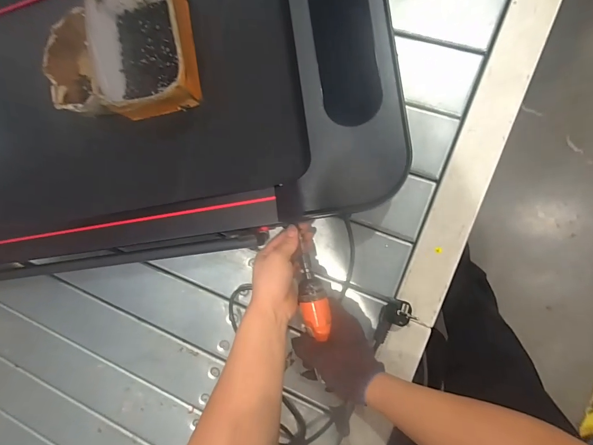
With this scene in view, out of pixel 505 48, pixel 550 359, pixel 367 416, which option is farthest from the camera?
pixel 550 359

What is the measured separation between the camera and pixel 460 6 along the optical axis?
502 millimetres

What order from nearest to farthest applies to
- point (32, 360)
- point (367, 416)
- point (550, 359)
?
point (367, 416), point (32, 360), point (550, 359)

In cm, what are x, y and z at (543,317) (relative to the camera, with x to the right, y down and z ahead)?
(84.6, 32.3, 117.3)

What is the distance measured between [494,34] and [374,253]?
374 millimetres

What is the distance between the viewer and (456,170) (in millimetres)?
502

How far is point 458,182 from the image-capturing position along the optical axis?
49.8 cm

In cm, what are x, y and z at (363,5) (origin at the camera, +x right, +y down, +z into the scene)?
(8.6, -27.7, 41.3)

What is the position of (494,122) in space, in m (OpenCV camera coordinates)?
(0.292, -0.148, 0.493)

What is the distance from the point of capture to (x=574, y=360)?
115.6cm

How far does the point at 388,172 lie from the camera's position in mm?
419

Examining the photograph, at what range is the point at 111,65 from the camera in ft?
1.588

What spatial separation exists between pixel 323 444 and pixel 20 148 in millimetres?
1245

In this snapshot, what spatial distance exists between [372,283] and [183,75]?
1.350 feet

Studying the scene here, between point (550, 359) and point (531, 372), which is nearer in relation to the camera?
point (531, 372)

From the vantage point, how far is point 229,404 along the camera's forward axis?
35.9 centimetres

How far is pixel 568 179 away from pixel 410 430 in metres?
1.159

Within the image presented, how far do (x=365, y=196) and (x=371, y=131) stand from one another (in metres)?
0.082

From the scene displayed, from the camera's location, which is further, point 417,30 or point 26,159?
point 26,159

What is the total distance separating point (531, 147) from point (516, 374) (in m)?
0.755

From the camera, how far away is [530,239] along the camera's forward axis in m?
1.182

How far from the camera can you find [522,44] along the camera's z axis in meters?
0.485

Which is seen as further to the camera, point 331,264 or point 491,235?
point 491,235
